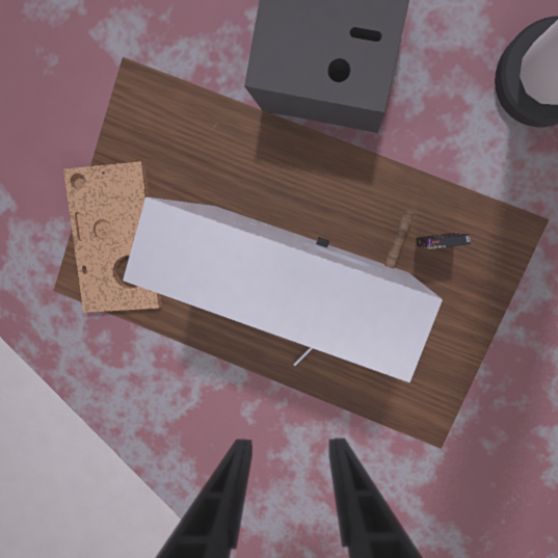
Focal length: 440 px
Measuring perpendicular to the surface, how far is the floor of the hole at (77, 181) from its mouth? 0.7 cm.
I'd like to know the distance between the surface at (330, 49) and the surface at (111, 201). 26.1 cm.
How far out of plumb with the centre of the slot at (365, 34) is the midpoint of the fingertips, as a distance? 20.2 cm.
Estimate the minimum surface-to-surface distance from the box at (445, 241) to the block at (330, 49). 10.8 cm.
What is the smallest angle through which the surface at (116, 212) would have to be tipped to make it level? 0°.
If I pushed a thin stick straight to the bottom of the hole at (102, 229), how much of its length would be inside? 0.4 cm.
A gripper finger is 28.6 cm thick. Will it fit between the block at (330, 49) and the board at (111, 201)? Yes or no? No.
